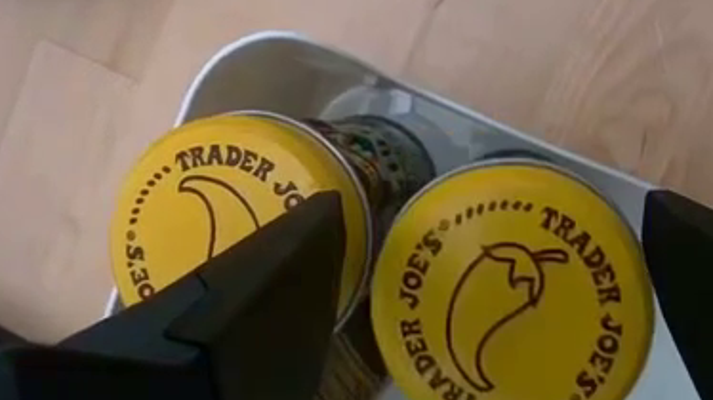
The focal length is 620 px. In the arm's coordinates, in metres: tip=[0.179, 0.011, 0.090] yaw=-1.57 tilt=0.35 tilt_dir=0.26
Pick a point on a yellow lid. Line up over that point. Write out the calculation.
Yellow lid: at (509, 277)
Where the gripper would land: (485, 226)
Error right in the picture ≈ 0.004 m
Error up in the picture ≈ -0.007 m
Picture right, in the arm's axes = (cos(yaw), sin(yaw)) = (cos(-1.57), sin(-1.57)) = (0.001, -1.000)
Picture up, in the arm's axes = (-sin(yaw), cos(yaw)) = (1.000, 0.001)
Move = error right × picture right + error up × picture up = 0.004 × (0.001, -1.000) + (-0.007) × (1.000, 0.001) = (-0.007, -0.004) m
Goal = tip + move = (0.179, 0.011) + (-0.007, -0.004) = (0.172, 0.007) m
Length of the move = √((-0.007)² + (-0.004)²) = 0.008 m
Lined up to begin with (within 0.02 m)? 0.008 < 0.02, so yes
